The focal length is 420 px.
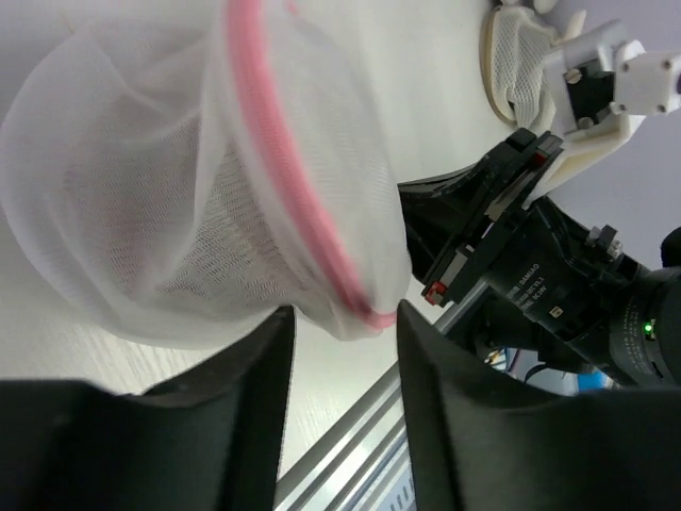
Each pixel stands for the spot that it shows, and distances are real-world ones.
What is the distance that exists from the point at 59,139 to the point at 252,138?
124 millimetres

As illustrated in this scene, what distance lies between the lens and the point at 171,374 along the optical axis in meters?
0.238

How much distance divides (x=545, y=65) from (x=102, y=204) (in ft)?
0.647

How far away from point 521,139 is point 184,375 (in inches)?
8.09

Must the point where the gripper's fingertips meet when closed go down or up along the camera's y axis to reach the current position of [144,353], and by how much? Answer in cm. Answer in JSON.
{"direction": "down", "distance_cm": 3.4}

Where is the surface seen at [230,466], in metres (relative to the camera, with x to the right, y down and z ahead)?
(-0.019, 0.035, 0.068)

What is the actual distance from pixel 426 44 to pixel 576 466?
474 mm

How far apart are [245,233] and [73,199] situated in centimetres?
9.9

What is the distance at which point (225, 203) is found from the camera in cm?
13.4

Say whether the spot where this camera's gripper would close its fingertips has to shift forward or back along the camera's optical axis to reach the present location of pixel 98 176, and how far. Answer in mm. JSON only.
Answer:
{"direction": "forward", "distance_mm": 36}

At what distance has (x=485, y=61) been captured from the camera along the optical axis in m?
0.527

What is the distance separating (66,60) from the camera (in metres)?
0.196

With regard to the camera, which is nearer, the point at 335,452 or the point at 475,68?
the point at 335,452

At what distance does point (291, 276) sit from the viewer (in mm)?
141

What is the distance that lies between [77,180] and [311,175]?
0.407 ft

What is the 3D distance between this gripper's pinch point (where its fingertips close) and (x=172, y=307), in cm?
6.2

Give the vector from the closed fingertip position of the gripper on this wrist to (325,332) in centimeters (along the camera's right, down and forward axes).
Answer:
(-1.5, 4.1, 18.0)

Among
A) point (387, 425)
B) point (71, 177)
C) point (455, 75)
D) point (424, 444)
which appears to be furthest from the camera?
point (455, 75)

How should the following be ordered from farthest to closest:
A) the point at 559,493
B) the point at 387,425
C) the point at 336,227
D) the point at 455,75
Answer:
the point at 455,75
the point at 387,425
the point at 336,227
the point at 559,493

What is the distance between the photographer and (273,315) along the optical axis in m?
0.128

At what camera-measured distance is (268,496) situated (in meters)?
0.098

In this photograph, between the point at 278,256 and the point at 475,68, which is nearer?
the point at 278,256

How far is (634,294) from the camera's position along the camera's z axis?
0.620 ft

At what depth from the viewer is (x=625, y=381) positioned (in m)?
0.200

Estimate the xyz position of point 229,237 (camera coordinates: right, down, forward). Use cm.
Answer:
(-3.9, -0.6, 13.9)

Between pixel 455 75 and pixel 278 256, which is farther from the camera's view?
pixel 455 75

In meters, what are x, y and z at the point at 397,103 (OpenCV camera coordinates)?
(0.049, -0.147, 0.399)
